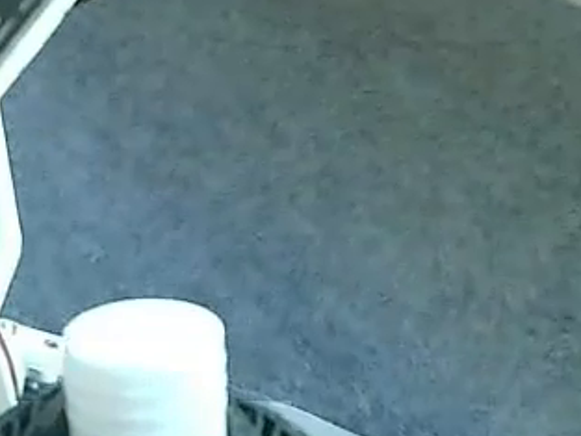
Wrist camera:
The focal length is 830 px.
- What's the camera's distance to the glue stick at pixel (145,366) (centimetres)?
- 10.6 cm
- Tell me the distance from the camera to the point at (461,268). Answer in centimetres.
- 45.1 cm
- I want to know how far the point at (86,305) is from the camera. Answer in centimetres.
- 45.3 cm
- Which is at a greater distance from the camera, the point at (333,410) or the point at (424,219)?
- the point at (424,219)
